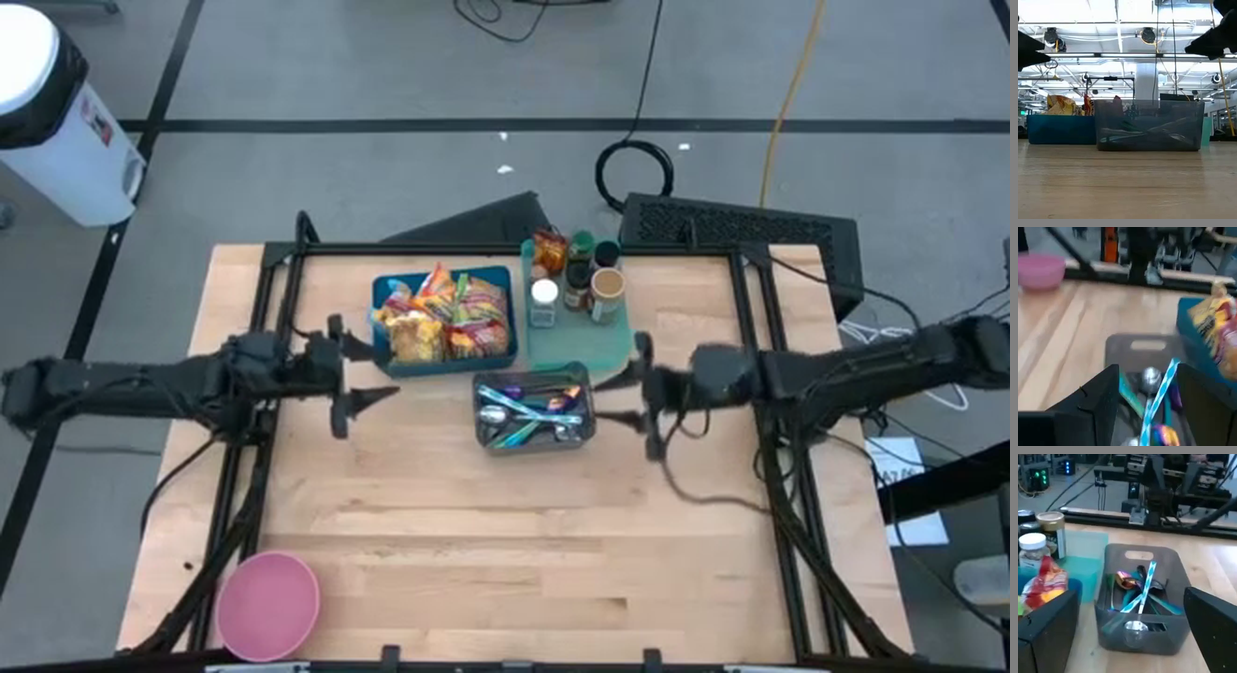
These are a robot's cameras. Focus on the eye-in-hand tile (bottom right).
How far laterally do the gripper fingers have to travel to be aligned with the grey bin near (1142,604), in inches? Approximately 1.7 in to the right.
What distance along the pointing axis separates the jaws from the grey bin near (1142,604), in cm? Estimated 21.1 cm.
